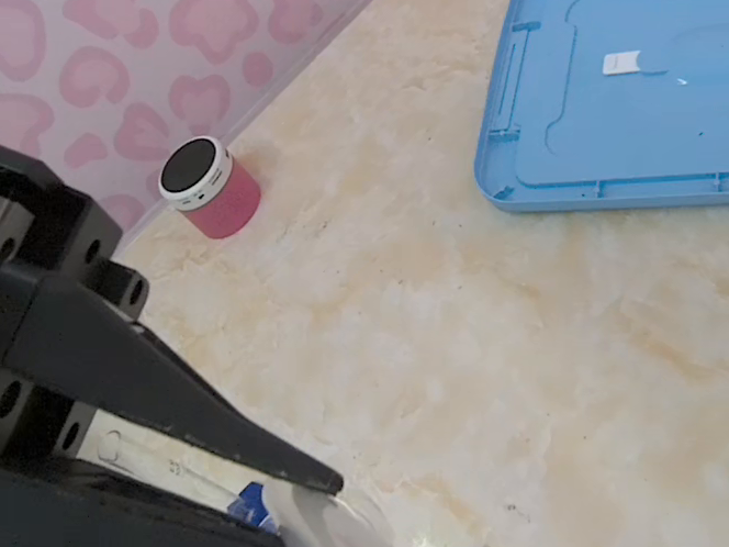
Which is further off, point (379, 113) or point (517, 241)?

Point (379, 113)

